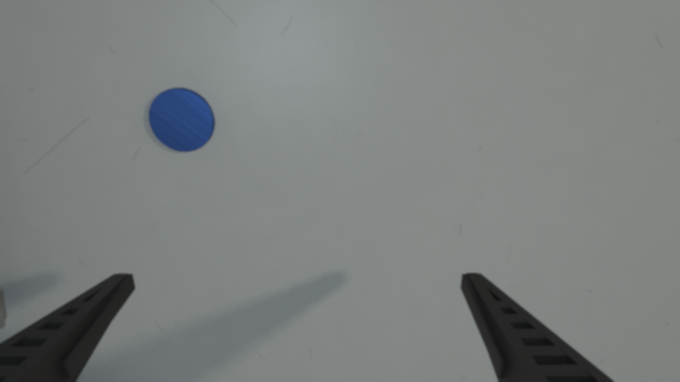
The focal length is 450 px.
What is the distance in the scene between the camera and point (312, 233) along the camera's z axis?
14.9cm

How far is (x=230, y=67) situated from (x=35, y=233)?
0.09 meters

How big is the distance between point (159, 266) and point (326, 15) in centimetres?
9.8

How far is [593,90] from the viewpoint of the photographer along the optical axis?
0.431 ft

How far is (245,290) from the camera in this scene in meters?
0.16

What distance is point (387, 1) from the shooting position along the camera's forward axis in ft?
0.40

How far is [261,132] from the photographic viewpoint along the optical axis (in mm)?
136

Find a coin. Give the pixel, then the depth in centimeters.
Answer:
(182, 119), 13.2 centimeters

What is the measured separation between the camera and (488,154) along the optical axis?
138 millimetres

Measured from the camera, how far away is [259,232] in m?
0.15

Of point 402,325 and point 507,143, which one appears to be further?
point 402,325

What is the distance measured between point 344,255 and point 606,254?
0.287ft

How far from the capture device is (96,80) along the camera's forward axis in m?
0.13

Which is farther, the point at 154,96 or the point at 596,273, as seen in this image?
the point at 596,273

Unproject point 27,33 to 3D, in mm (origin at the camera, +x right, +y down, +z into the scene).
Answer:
(-87, -44, 126)

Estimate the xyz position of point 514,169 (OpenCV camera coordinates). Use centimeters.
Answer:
(5.4, -0.7, 14.0)

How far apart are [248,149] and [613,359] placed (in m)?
0.15
